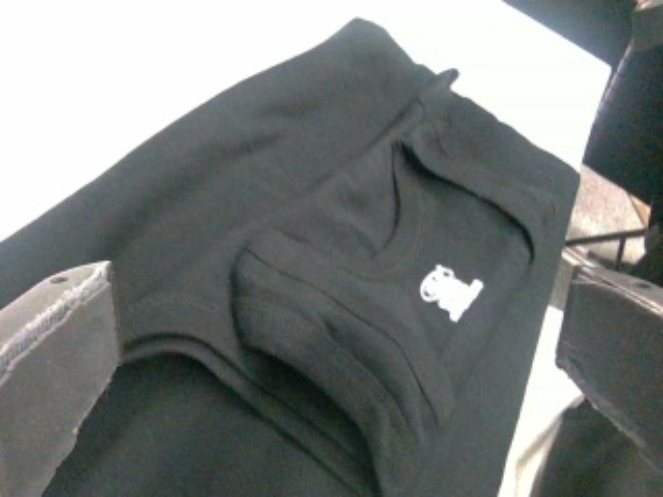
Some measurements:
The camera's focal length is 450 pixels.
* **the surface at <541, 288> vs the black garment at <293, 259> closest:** the black garment at <293, 259>
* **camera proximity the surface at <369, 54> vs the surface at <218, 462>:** the surface at <218, 462>
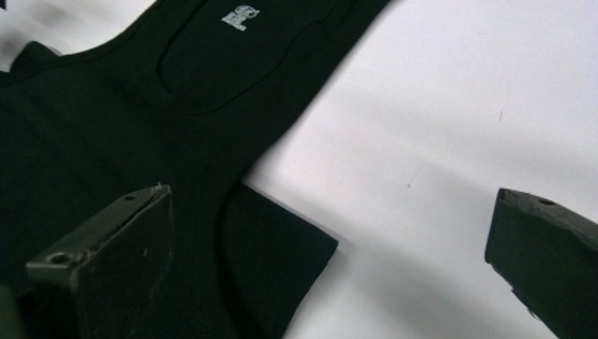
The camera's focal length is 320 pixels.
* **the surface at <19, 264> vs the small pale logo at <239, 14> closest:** the surface at <19, 264>
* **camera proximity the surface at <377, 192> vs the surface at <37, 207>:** the surface at <377, 192>
